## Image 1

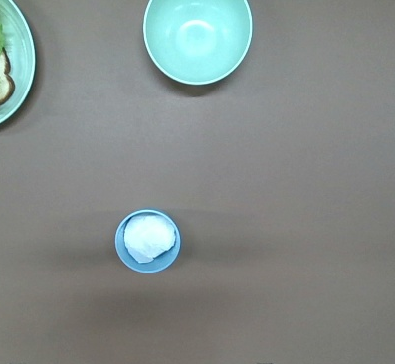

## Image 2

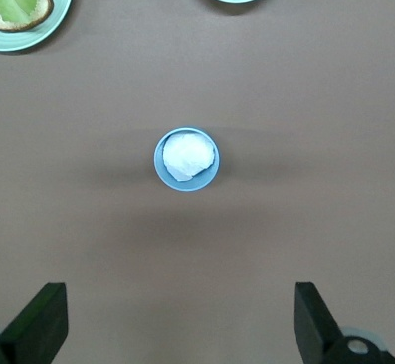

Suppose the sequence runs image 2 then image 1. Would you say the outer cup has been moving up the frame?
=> no
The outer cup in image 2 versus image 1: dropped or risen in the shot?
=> risen
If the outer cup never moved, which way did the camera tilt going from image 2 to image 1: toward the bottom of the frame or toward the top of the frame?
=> toward the top of the frame
